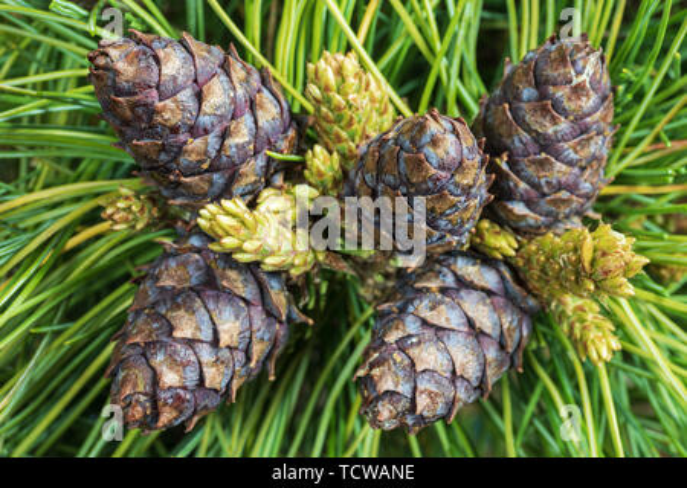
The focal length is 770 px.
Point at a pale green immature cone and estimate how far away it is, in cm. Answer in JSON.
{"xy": [579, 263], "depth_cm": 16.4}
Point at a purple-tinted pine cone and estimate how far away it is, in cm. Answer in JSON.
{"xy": [193, 115], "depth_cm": 15.7}
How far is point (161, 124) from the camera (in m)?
0.155
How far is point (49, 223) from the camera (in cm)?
20.2
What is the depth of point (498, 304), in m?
0.178
